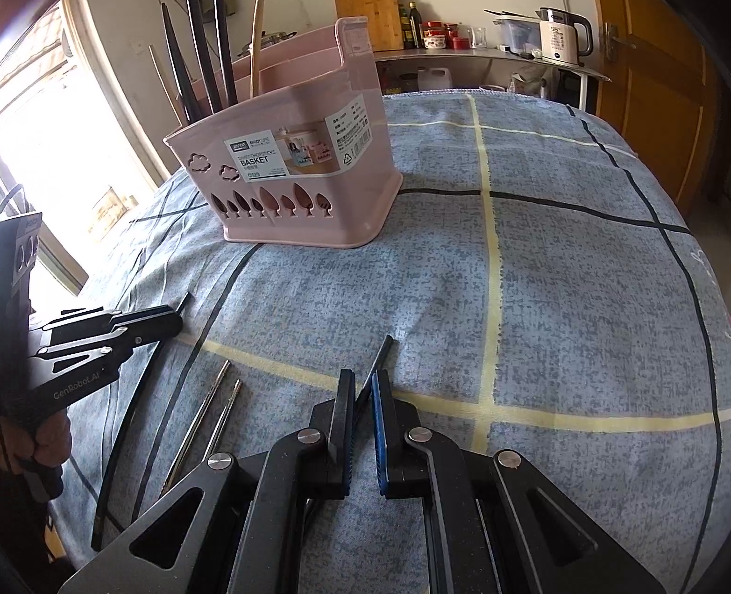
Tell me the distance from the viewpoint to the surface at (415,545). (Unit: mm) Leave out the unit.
78

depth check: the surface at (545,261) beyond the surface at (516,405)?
Yes.

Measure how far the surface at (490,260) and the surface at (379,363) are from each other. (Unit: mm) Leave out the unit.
85

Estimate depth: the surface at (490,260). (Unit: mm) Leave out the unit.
151

